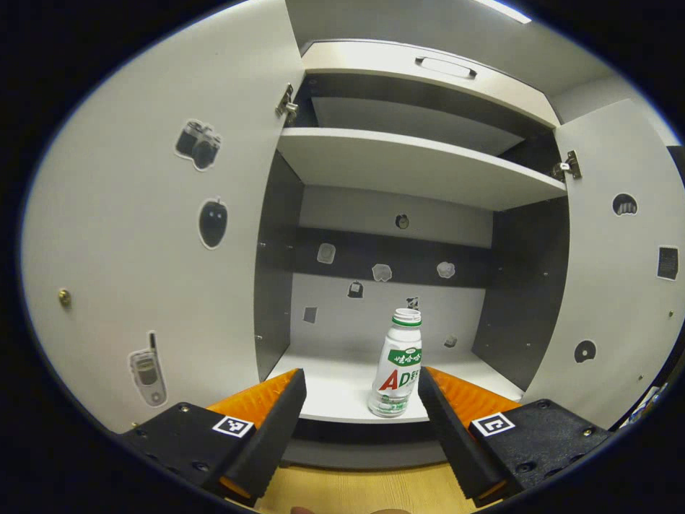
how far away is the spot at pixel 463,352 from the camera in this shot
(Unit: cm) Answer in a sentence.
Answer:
The spot at pixel 463,352 lies at roughly 51.8 centimetres from the camera.
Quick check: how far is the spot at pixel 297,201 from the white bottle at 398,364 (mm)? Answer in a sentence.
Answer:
A string stretched from the spot at pixel 297,201 to the white bottle at 398,364 would measure 404 millimetres.
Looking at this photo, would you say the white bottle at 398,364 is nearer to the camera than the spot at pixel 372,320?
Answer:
Yep
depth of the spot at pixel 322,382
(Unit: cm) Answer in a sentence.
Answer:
The spot at pixel 322,382 has a depth from the camera of 37.1 centimetres.
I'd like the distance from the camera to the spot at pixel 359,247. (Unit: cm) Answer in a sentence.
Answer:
In camera coordinates, the spot at pixel 359,247 has a depth of 52.3 centimetres.
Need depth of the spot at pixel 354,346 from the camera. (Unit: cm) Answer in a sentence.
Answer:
The distance from the camera to the spot at pixel 354,346 is 53.2 centimetres.
